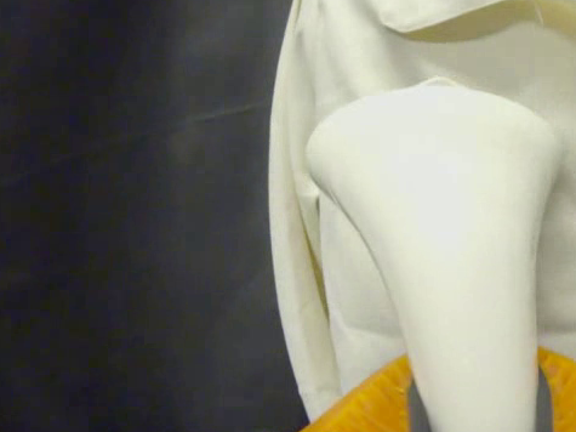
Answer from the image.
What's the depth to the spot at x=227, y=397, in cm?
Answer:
48.1 centimeters
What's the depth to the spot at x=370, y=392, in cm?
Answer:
11.0 centimeters
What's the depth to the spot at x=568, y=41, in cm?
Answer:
13.6 centimeters
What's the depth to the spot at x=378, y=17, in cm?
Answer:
19.2 centimeters
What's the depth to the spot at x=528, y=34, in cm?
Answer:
14.8 centimeters
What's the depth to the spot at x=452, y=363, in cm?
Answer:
9.4 centimeters
